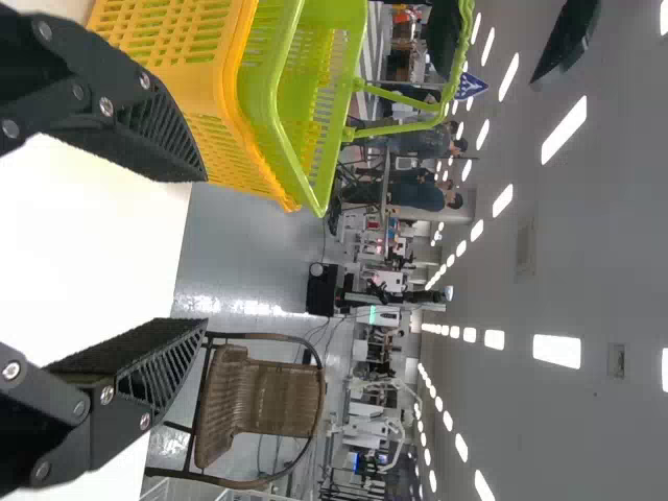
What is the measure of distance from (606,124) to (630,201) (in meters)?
0.899

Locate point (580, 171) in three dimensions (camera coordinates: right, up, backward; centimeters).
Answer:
(240.5, 76.2, -405.4)

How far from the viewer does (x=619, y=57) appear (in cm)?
354.2

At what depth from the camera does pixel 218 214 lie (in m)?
2.320

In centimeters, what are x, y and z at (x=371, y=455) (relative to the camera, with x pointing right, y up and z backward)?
(60.1, -385.4, -758.1)

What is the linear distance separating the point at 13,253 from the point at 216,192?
1.968 meters

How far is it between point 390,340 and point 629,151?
5.576 metres

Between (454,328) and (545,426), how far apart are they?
4751 mm

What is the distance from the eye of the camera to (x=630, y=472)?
2.841 metres

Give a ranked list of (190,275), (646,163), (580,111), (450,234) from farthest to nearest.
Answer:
(450,234) > (580,111) > (646,163) > (190,275)

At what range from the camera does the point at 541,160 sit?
5.088 meters

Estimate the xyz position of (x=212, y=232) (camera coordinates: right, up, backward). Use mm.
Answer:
(-694, 88, -2265)

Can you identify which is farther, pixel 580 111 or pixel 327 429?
pixel 327 429

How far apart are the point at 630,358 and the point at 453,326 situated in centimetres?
618.7

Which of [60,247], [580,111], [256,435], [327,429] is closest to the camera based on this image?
[60,247]

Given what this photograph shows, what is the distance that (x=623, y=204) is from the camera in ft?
10.710

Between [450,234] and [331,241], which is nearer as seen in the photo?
[331,241]

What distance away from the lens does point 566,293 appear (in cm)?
411.9

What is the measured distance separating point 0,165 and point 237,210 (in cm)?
225.9

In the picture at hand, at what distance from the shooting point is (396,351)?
26.499 feet

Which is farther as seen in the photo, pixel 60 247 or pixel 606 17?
pixel 606 17

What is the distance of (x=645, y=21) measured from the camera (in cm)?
321.1

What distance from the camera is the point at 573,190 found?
4.167 meters
